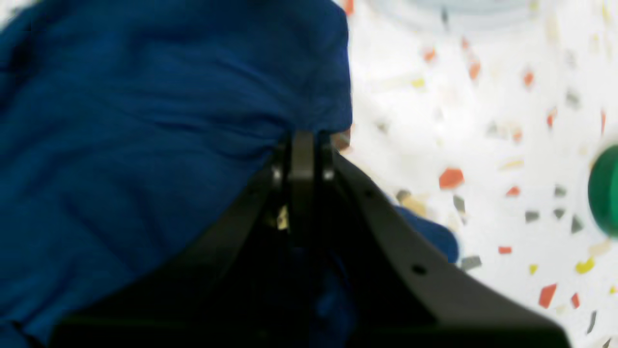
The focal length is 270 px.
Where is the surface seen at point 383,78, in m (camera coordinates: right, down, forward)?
(0.038, -0.050, 0.137)

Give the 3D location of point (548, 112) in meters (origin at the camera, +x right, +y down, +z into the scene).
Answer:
(0.125, -0.032, 0.136)

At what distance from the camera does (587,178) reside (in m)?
0.137

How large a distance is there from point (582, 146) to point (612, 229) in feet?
0.151

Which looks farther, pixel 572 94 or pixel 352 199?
pixel 572 94

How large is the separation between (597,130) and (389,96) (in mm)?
111

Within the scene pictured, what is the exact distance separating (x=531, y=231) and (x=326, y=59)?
140mm

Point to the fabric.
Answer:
(145, 144)

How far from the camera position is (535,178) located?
138 millimetres

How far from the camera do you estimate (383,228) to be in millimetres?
69

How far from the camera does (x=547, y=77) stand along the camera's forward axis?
0.136 metres

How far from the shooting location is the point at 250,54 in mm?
127

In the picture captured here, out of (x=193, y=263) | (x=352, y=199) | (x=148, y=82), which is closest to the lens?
(x=193, y=263)

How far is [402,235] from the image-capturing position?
0.067m

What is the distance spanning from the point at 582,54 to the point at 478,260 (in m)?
0.120

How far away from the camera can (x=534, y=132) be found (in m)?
0.137

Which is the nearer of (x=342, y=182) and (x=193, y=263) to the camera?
(x=193, y=263)

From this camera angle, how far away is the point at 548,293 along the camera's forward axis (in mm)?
140
